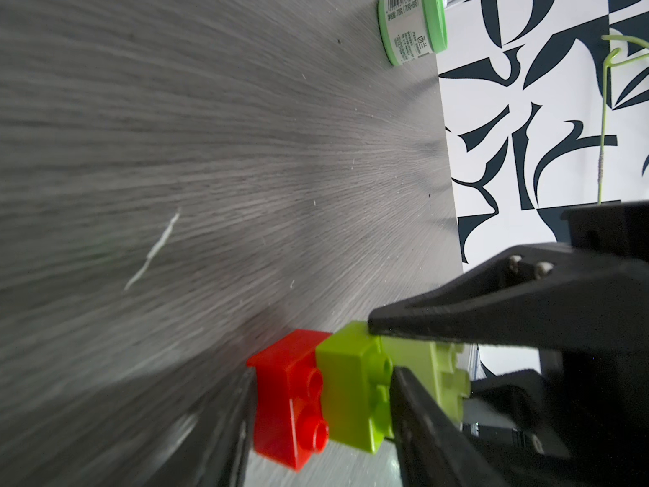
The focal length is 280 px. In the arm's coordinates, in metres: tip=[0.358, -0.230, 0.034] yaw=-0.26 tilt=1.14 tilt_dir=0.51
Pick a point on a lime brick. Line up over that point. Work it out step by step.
Lime brick: at (355, 398)
Spot straight below the gripper: (314, 386)
Gap right in the picture ≈ 0.001 m
Gap up in the picture ≈ -0.002 m
Picture right, in the arm's axes = (cos(yaw), sin(yaw)) = (cos(-0.26), sin(-0.26)) = (0.966, -0.257)
Picture up, in the arm's axes = (-sin(yaw), cos(yaw)) = (0.257, 0.966)
Move = gap right · picture right + gap up · picture up = 0.001 · (0.966, -0.257) + (-0.002) · (0.257, 0.966) = (0.000, -0.002) m
Target = tip + move = (0.358, -0.230) + (0.000, -0.002) = (0.358, -0.232) m
Distance to move = √(0.000² + (-0.002)²) = 0.002 m
Lined up to begin with (within 0.02 m)? 0.002 < 0.02, so yes
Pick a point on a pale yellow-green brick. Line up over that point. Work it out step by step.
Pale yellow-green brick: at (436, 366)
Spot straight below the gripper: (314, 386)
Gap right in the picture ≈ 0.017 m
Gap up in the picture ≈ 0.007 m
Picture right, in the arm's axes = (cos(yaw), sin(yaw)) = (cos(-0.26), sin(-0.26)) = (0.966, -0.257)
Picture up, in the arm's axes = (-sin(yaw), cos(yaw)) = (0.257, 0.966)
Move = gap right · picture right + gap up · picture up = 0.017 · (0.966, -0.257) + 0.007 · (0.257, 0.966) = (0.018, 0.002) m
Target = tip + move = (0.358, -0.230) + (0.018, 0.002) = (0.376, -0.228) m
Distance to move = √(0.018² + 0.002²) = 0.018 m
Lined up to begin with (within 0.02 m)? 0.018 < 0.02, so yes
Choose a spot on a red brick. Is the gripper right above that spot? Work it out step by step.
Red brick: at (289, 411)
Spot straight below the gripper: (314, 386)
Gap right in the picture ≈ -0.012 m
Gap up in the picture ≈ -0.004 m
Picture right, in the arm's axes = (cos(yaw), sin(yaw)) = (cos(-0.26), sin(-0.26)) = (0.966, -0.257)
Picture up, in the arm's axes = (-sin(yaw), cos(yaw)) = (0.257, 0.966)
Move = gap right · picture right + gap up · picture up = -0.012 · (0.966, -0.257) + (-0.004) · (0.257, 0.966) = (-0.013, -0.001) m
Target = tip + move = (0.358, -0.230) + (-0.013, -0.001) = (0.345, -0.231) m
Distance to move = √((-0.013)² + (-0.001)²) = 0.013 m
Lined up (within 0.02 m)? 0.013 < 0.02, so yes
